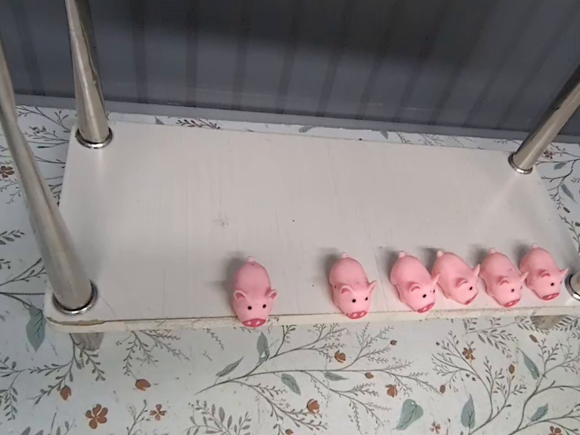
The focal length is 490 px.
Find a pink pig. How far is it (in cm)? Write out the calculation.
Location: (254, 294)
Opposite edges: (241, 322), (263, 267)
Apparent span = √((263 − 241)² + (322 − 267)²) = 59 px
Real span ≈ 4.3 cm
Distance from the camera = focal length × real span / apparent span = 490 × 4.3 / 59 = 35.7 cm
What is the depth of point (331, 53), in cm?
59.9
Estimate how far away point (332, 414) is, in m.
0.433
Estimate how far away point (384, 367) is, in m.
0.470
